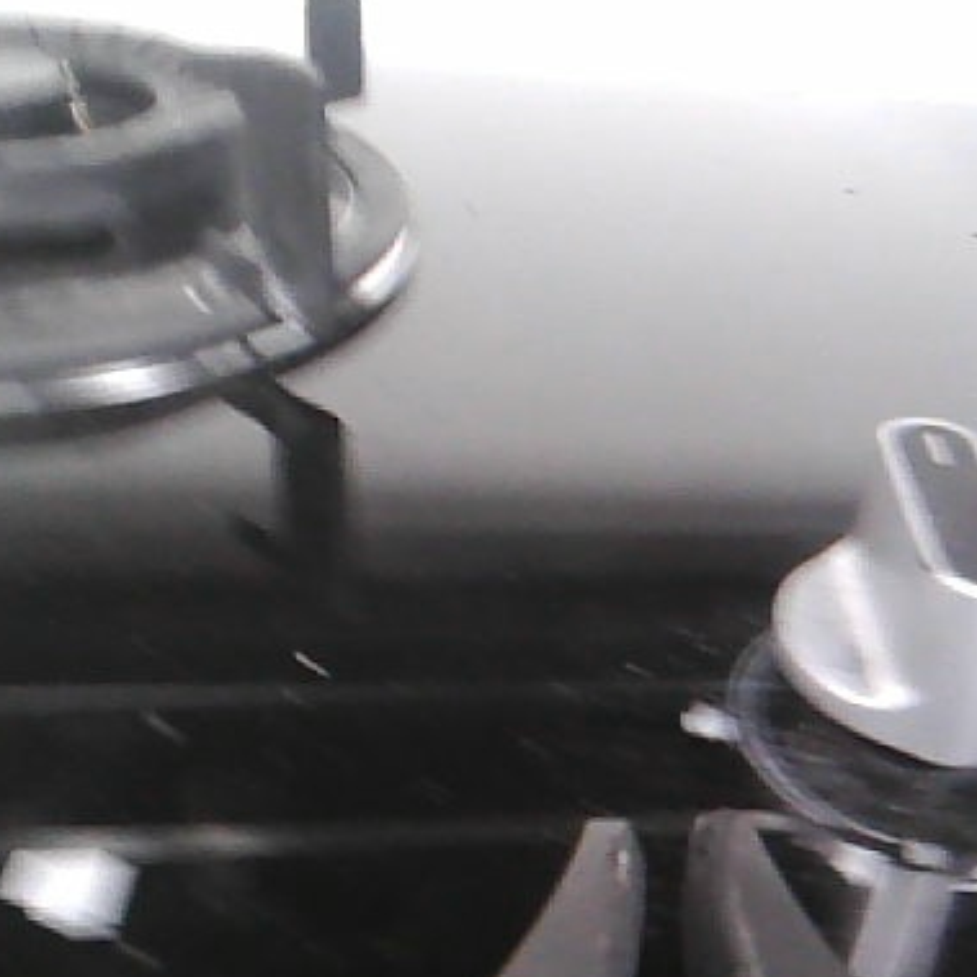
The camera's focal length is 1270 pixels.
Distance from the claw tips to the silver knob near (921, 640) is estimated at 0.066 meters.
